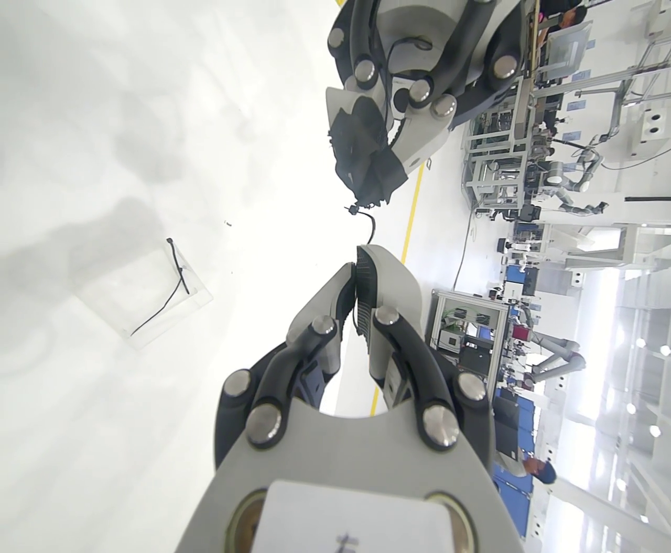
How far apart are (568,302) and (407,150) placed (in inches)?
272.94

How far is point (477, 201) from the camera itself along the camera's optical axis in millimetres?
4167

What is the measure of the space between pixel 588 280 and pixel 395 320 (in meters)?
7.015

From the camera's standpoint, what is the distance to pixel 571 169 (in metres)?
3.140

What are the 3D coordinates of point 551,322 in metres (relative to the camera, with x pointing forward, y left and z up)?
(5.202, -4.368, -1.419)

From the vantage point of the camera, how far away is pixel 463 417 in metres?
0.063

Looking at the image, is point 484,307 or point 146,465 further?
point 484,307

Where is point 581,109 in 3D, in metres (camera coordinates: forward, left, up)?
(3.823, -3.691, 2.442)

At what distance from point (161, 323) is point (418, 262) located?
2.596m

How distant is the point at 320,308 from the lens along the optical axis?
9.7cm

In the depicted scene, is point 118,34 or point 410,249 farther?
point 410,249

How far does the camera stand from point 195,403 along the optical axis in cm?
35.6

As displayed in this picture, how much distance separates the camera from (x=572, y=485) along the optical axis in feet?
13.432

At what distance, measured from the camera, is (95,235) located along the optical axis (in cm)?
25.2

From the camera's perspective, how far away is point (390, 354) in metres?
0.083

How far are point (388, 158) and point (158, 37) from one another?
34.6 cm

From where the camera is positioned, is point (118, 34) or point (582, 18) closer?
point (118, 34)
